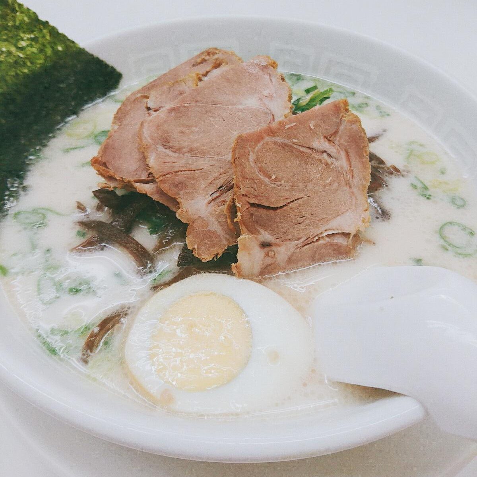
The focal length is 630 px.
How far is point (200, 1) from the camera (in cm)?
30.7
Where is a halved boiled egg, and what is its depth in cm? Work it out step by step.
Location: (217, 346)
Opposite edges: (124, 349), (312, 346)
Apparent size = √((312 − 124)² + (349 − 346)²) = 188 px
Actual size ≈ 5.4 cm
Depth = focal length × actual size ÷ apparent size = 630 × 5.4 ÷ 188 = 18.1 cm
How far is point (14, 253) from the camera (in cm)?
21.4
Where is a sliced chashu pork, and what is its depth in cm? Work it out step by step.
Location: (210, 143)
Opposite edges: (187, 243), (254, 57)
Apparent size = √((254 − 187)² + (243 − 57)²) = 198 px
Actual size ≈ 6.7 cm
Depth = focal length × actual size ÷ apparent size = 630 × 6.7 ÷ 198 = 21.3 cm
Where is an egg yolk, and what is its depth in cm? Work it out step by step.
Location: (202, 342)
Opposite edges: (159, 375), (243, 310)
Apparent size = √((243 − 159)² + (375 − 310)²) = 106 px
Actual size ≈ 3.1 cm
Depth = focal length × actual size ÷ apparent size = 630 × 3.1 ÷ 106 = 18.4 cm
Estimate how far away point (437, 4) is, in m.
0.31
